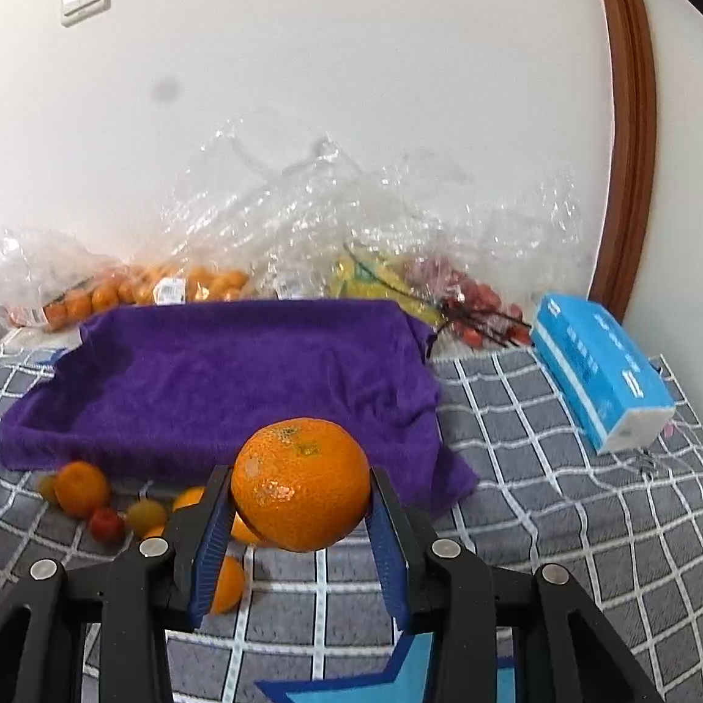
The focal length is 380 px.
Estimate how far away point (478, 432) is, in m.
0.273
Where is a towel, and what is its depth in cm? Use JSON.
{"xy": [161, 391], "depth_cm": 33.3}
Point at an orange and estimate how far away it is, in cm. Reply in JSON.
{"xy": [300, 476], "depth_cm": 9.7}
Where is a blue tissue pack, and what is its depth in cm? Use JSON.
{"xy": [613, 391], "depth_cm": 21.5}
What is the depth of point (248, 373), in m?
0.347
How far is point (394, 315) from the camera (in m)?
0.363
